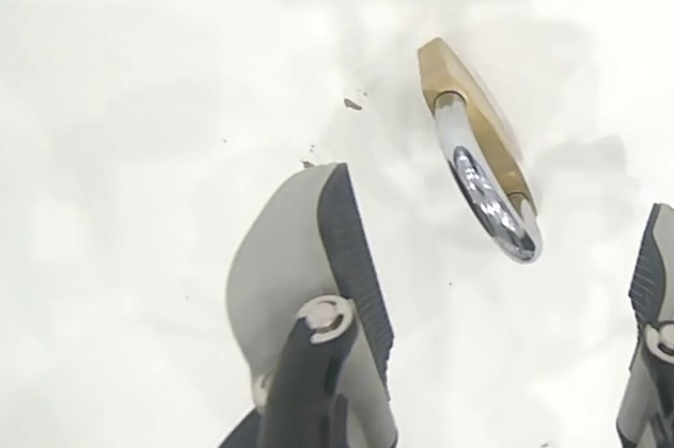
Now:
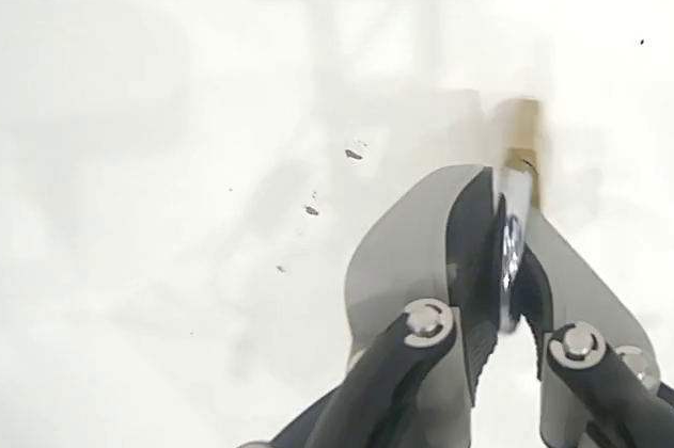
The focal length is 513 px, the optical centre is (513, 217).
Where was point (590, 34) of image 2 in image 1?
out of view
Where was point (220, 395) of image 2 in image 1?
[219, 366]
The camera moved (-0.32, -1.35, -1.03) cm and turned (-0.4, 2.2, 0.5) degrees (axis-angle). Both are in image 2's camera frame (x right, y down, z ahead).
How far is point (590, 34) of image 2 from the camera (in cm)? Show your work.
In image 1: out of view, so can't triangulate
Estimated depth: about 14.8 cm
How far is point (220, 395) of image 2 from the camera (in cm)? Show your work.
In image 1: (219, 366)
Lens distortion: too large to triangulate
Estimated depth: about 19.6 cm
